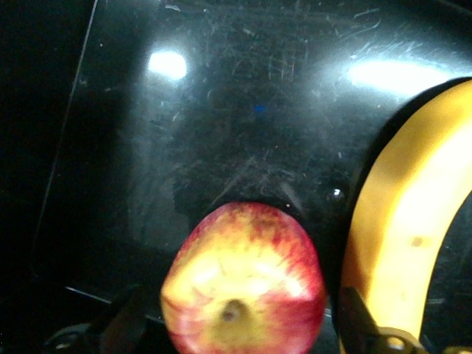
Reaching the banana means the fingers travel 7.7 cm right, 4.6 cm up and 1.5 cm back.
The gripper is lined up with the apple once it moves 0.2 cm right and 2.0 cm up.
